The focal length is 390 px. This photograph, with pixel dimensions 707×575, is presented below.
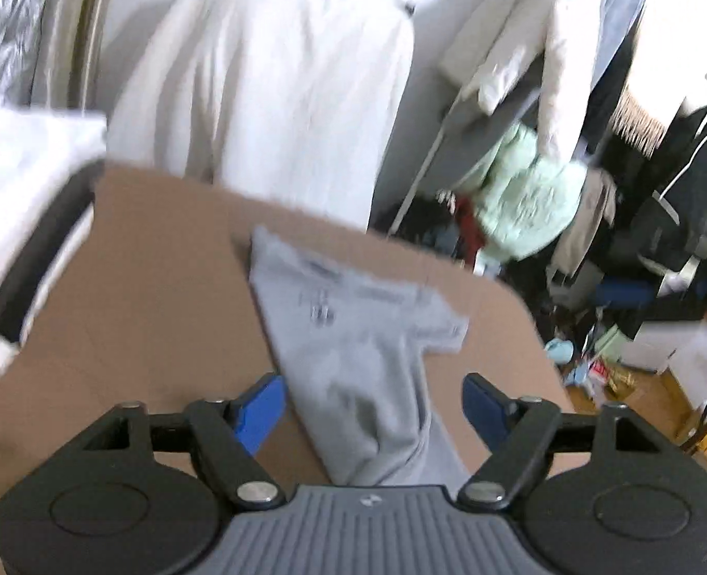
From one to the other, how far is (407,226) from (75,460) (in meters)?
1.269

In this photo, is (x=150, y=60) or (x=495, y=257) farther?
(x=495, y=257)

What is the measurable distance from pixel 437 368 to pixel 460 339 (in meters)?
0.106

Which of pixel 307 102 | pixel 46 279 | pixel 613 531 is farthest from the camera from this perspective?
pixel 307 102

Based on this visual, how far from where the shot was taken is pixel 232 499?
0.059 metres

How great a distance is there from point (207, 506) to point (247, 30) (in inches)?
40.72

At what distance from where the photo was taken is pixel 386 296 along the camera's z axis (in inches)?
27.07

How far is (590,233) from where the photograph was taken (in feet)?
3.910

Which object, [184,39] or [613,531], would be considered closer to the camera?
[613,531]

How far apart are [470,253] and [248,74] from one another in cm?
90.1

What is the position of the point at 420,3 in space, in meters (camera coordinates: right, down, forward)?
(0.206, -0.942, 1.013)

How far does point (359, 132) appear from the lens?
96.1 cm

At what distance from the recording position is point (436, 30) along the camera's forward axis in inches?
41.19

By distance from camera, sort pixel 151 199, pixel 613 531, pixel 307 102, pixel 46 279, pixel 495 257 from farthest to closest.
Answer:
1. pixel 495 257
2. pixel 307 102
3. pixel 151 199
4. pixel 46 279
5. pixel 613 531

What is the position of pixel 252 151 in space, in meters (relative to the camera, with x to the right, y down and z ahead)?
(-0.263, -0.356, 0.945)

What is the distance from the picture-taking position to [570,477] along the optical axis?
0.195 feet

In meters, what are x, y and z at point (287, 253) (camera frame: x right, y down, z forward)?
(-0.116, -0.061, 0.679)

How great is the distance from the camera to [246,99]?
868 mm

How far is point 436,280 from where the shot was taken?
0.833 meters

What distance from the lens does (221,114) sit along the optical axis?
0.883 m

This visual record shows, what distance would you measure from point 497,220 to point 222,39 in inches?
39.16

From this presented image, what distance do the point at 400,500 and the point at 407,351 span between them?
553 millimetres
